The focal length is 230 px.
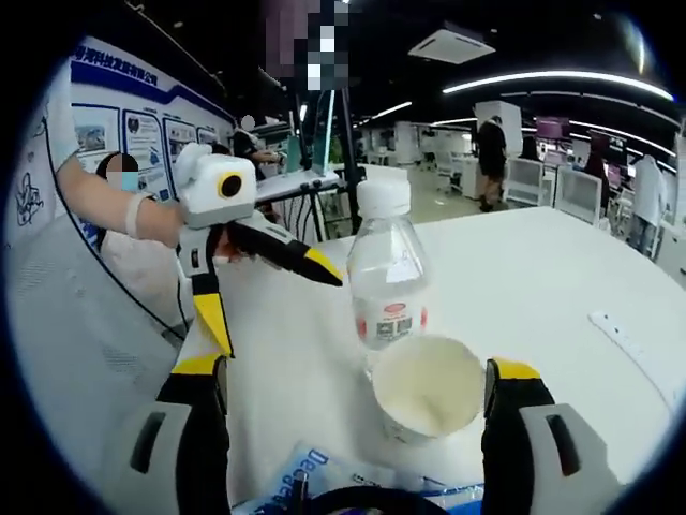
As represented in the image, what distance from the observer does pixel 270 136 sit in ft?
13.081

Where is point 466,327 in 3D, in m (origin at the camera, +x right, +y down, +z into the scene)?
(0.133, 0.078, 0.235)

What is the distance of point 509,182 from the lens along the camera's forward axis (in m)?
2.102

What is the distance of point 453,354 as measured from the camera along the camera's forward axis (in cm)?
12.5

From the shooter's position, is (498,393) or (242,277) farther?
(242,277)

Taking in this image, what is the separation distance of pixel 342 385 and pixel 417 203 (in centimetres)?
365.2

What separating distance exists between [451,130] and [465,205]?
2.392 metres

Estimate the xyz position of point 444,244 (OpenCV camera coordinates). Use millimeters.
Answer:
(187, -36, 440)

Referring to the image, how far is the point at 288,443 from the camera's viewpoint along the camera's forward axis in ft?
0.454

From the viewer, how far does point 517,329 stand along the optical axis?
0.213 meters

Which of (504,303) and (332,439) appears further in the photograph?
(504,303)

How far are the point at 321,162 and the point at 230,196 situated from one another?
0.934 feet

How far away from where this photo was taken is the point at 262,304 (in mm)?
321

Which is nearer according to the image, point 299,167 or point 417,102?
point 299,167

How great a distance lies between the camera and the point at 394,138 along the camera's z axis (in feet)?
15.695

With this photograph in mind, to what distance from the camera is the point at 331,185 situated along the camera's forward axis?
0.421 meters

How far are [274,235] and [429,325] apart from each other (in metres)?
0.200
